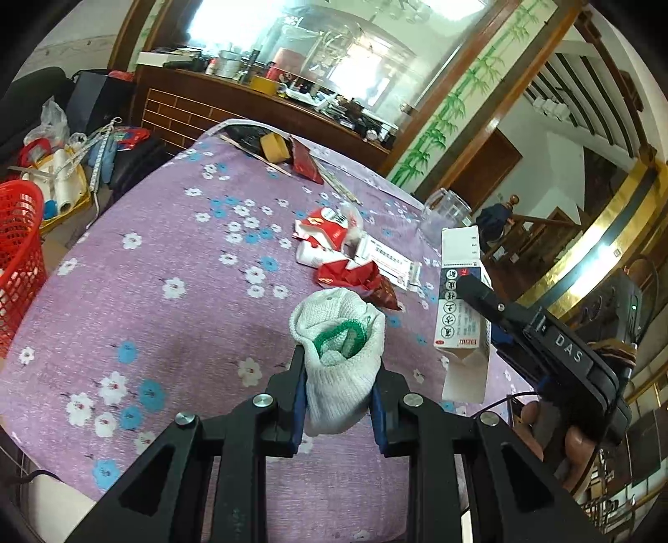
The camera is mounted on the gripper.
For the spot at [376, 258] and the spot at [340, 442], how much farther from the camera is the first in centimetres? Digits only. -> 19.0
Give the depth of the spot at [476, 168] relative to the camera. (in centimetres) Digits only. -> 384.0
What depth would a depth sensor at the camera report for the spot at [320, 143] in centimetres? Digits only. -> 83.1
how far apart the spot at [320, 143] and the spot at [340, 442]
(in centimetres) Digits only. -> 91.6
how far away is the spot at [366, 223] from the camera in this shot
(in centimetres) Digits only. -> 51.0
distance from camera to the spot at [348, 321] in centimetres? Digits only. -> 11.2
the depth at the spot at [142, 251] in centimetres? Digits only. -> 21.4
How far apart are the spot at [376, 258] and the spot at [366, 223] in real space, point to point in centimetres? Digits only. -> 14.6
